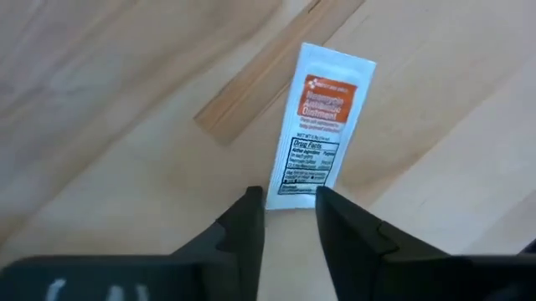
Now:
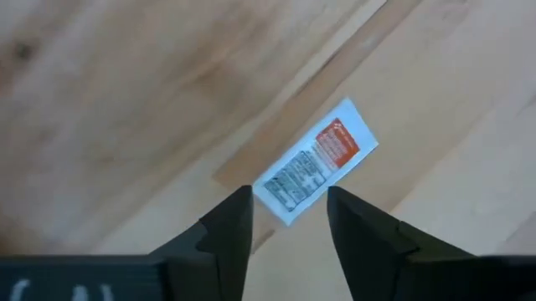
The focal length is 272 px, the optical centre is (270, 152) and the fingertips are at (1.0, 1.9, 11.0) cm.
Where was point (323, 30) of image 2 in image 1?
out of view
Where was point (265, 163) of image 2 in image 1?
[261, 106]
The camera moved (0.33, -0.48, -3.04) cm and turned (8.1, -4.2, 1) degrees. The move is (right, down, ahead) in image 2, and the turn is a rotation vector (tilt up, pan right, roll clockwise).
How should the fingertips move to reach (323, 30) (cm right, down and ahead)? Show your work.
Match in image 1: out of view, so can't triangulate
Depth by eye ~ 11.4 cm
Right of the camera = (x - centre x) * depth / focal length = (323 - 270) * 11.4 / 272 = 2.2 cm
Down from the camera = (y - centre y) * depth / focal length = (30 - 152) * 11.4 / 272 = -5.1 cm
From the fingertips = (right, down, depth) - fingertips = (2.2, -5.1, 11.4) - (1.0, 1.9, 11.0) = (1.2, -7.0, 0.4) cm
Between the fingers? no
